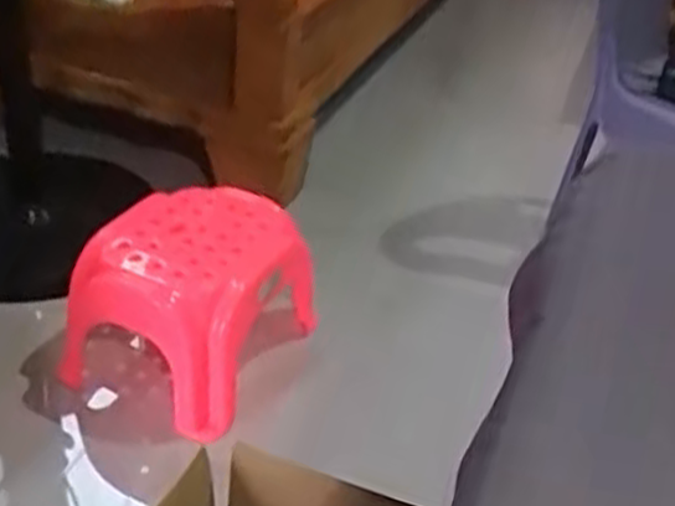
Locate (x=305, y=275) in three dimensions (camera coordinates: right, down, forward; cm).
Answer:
(-4.8, 3.5, 141.1)

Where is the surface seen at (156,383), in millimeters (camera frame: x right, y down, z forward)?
(-241, 174, 1238)

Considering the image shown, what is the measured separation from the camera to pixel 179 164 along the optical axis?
5.584ft

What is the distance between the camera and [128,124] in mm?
1710

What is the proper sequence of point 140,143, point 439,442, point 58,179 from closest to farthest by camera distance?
point 58,179
point 140,143
point 439,442

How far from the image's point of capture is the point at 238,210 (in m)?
1.291

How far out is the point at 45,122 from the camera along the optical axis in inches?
69.27

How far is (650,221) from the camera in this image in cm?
77.3

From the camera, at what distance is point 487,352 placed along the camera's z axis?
5.471 ft

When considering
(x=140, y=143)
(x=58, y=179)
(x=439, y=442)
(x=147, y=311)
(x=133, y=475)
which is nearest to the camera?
(x=147, y=311)

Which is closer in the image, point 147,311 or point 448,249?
point 147,311

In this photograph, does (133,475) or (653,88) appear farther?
(653,88)

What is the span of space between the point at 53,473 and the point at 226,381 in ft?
2.515

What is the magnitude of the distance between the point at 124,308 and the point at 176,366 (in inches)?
5.00

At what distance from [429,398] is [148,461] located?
76.9 cm

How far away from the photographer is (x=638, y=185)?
2.396 ft

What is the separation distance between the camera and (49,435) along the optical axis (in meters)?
1.733

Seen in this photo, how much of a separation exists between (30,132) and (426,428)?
0.963 metres

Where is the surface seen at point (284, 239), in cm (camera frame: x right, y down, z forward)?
(-7.7, -1.9, 136.0)

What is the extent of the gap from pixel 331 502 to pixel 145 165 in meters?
1.113

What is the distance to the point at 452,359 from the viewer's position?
5.768ft

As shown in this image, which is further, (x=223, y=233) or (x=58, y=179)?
(x=58, y=179)

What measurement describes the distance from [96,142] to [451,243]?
0.691m
